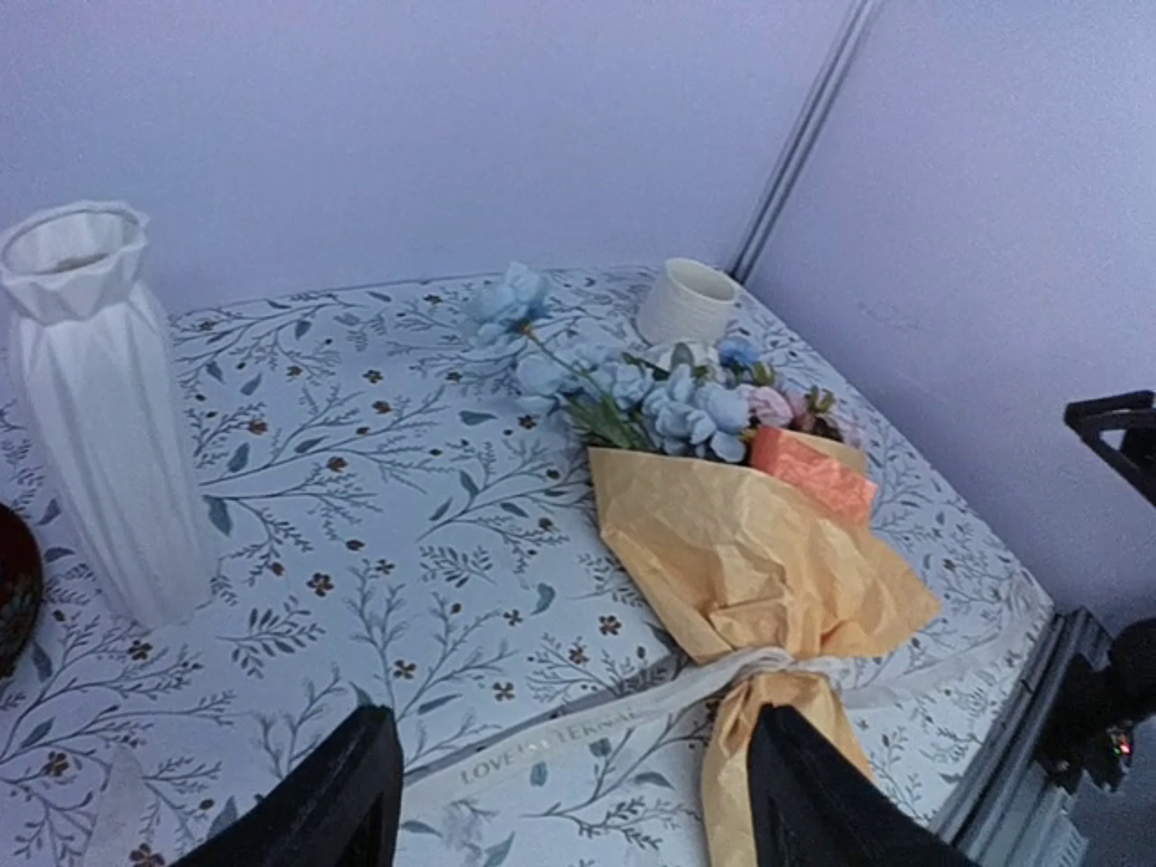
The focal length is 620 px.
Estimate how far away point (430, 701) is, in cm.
33.5
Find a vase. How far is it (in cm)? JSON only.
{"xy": [91, 353], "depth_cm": 18.5}
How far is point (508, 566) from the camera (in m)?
0.425
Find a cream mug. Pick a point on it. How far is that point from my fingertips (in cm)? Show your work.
Where the fingertips would meet: pixel (574, 737), depth ≈ 9.4 cm
Cream mug: pixel (689, 307), depth ≈ 64.4 cm
Ahead = object depth - fingertip depth = 64.4 - 9.4 = 55.0 cm
Right of the fingertips ≈ 12.4 cm
Down from the fingertips ≈ -17.8 cm
Total distance = √(ahead² + right² + down²) = √(55.0² + 12.4² + (-17.8)²) = 59.1 cm
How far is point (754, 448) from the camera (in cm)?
43.2
